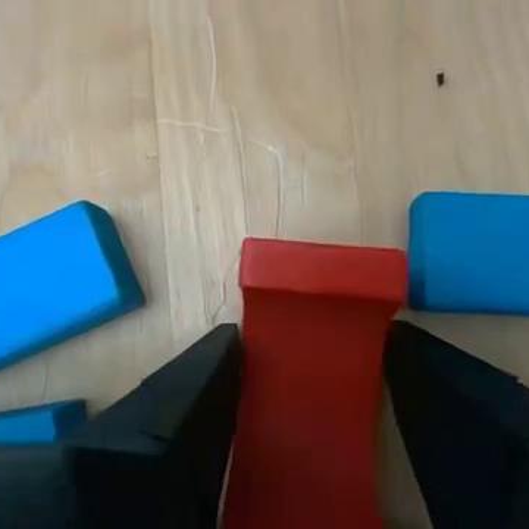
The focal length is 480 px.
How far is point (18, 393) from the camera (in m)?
0.106
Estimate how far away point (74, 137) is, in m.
0.109
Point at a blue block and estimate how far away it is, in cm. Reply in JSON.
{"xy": [40, 284], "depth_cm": 9.4}
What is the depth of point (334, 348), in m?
0.094
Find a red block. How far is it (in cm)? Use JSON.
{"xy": [321, 288], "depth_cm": 8.5}
